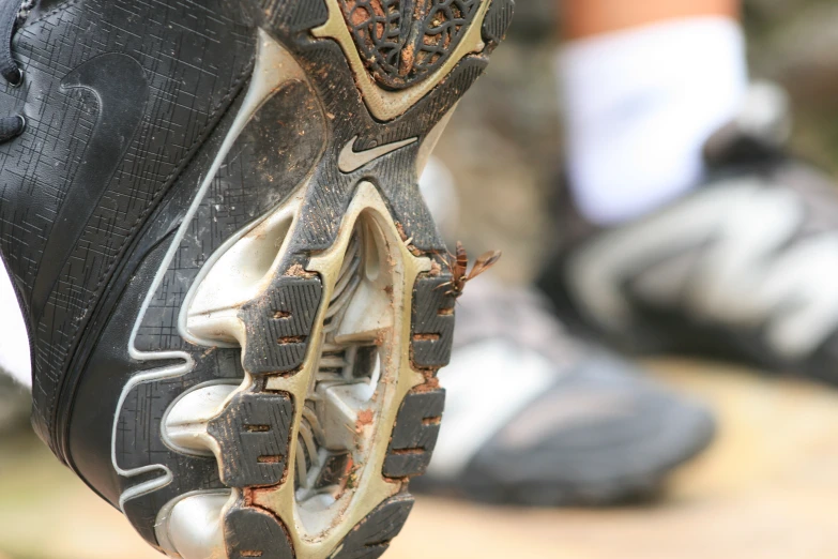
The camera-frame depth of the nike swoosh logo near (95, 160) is 15.3 in.
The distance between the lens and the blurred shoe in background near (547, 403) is 24.5 in.
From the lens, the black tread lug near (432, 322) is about 15.4 in away.
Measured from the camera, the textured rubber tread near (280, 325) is 14.6 in away.
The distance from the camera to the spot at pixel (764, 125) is 29.7 in.
